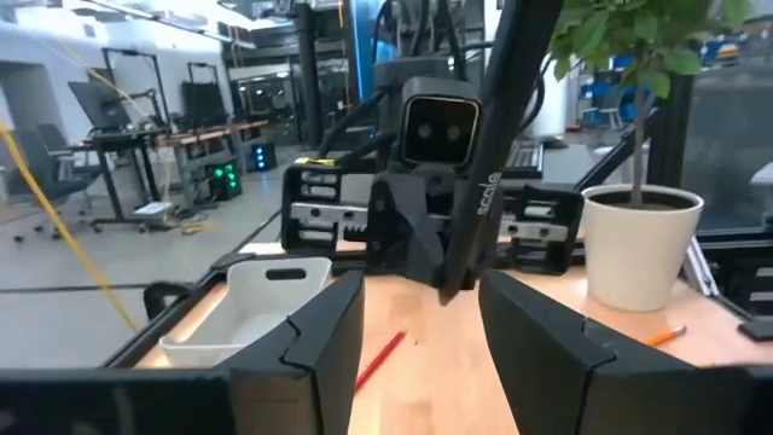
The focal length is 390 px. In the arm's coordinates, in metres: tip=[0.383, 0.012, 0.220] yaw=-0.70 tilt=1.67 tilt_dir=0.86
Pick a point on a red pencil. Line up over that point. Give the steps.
Red pencil: at (381, 361)
Going straight down, the gripper lands: below the picture
Gap right in the picture ≈ -0.037 m
Gap up in the picture ≈ 0.286 m
Picture right, in the arm's axes = (cos(yaw), sin(yaw)) = (cos(-0.70), sin(-0.70)) = (0.765, -0.644)
Picture up, in the arm's axes = (-sin(yaw), cos(yaw)) = (0.644, 0.765)
Move = gap right × picture right + gap up × picture up = -0.037 × (0.765, -0.644) + 0.286 × (0.644, 0.765) = (0.156, 0.243) m
New position = tip + move = (0.383, 0.012) + (0.156, 0.243) = (0.539, 0.255) m
Length of the move = √(0.156² + 0.243²) = 0.289 m
Already lined up (within 0.02 m)? 0.289 ≥ 0.02, so no
